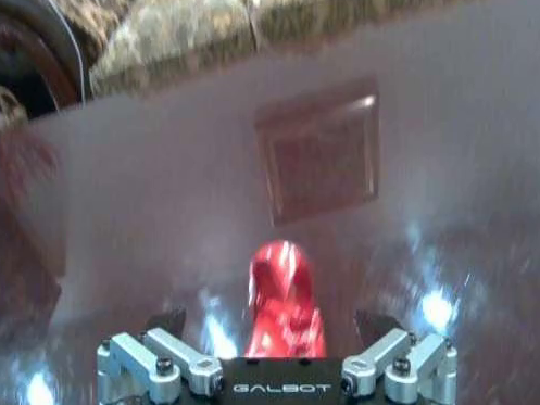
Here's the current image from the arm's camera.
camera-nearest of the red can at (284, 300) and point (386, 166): red can at (284, 300)
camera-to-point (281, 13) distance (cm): 101
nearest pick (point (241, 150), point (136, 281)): point (136, 281)
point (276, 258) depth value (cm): 28
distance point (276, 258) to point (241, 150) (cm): 24
